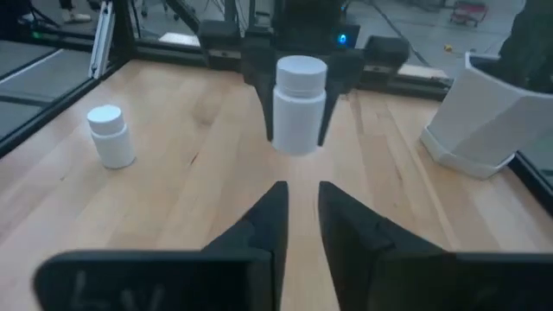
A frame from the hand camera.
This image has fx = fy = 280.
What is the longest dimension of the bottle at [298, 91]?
7.6cm
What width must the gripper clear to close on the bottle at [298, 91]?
3.8cm
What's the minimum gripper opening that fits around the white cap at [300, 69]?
3.4cm
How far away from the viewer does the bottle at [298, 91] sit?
19.5cm
